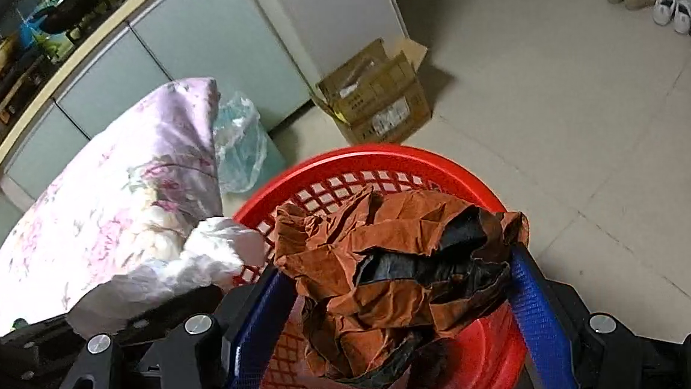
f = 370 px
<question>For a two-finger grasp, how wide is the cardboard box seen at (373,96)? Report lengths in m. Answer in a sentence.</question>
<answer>From the image, the width of the cardboard box seen at (373,96) is estimated at 0.282m.</answer>
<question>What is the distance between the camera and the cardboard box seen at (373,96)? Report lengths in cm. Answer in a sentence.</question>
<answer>From the lens, the cardboard box seen at (373,96) is about 102.0cm away.</answer>
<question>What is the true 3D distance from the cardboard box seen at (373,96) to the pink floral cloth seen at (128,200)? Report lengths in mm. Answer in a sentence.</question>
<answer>A straight line from the cardboard box seen at (373,96) to the pink floral cloth seen at (128,200) would be 795mm long.</answer>
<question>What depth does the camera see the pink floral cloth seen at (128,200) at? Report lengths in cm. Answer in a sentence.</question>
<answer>From where the picture was taken, the pink floral cloth seen at (128,200) is about 27.5cm away.</answer>
